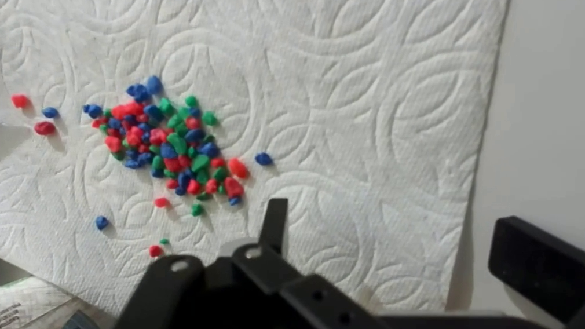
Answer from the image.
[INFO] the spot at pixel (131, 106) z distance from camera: 19.9 centimetres
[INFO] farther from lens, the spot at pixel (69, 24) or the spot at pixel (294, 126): the spot at pixel (69, 24)
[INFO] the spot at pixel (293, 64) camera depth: 16.3 centimetres
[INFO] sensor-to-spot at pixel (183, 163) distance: 19.4 centimetres
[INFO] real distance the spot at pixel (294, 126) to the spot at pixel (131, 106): 8.1 centimetres
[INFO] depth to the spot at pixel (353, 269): 17.5 centimetres
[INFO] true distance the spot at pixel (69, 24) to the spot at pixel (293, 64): 11.7 centimetres
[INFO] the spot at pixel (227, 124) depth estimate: 18.4 centimetres
